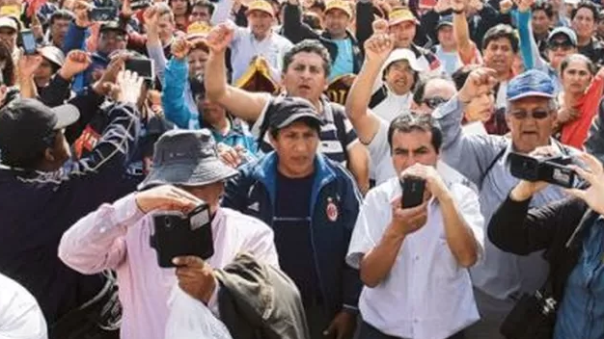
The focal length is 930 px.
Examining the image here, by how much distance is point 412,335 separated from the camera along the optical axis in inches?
141

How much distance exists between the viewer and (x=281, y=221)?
12.8 feet

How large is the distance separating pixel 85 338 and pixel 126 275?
442mm

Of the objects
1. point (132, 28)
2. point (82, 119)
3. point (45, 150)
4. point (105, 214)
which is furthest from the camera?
point (132, 28)

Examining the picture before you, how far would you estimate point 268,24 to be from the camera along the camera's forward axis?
8146mm

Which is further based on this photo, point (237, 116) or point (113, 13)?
point (113, 13)

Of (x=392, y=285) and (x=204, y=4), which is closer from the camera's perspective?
(x=392, y=285)

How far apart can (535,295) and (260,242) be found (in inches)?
44.0

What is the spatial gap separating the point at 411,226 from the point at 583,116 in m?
2.17

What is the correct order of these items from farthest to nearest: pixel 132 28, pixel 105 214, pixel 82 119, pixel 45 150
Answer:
pixel 132 28
pixel 82 119
pixel 45 150
pixel 105 214

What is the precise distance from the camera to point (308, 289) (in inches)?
154

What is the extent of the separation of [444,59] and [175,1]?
13.2ft

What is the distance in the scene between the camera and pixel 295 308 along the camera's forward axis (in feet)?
10.5

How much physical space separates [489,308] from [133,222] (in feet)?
5.48

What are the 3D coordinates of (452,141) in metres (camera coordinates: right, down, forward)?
(0.69, -0.13, 4.26)

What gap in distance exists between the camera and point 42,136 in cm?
364

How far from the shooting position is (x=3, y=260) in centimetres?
365

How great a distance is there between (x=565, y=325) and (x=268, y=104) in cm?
181

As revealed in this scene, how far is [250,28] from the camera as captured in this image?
8253 mm

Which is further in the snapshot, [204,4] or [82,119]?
[204,4]

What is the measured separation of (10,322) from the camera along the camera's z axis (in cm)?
281

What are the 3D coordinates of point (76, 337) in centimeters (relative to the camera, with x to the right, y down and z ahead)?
(-86, 64, 361)

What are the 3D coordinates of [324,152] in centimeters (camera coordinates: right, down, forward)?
(11, -8, 456)
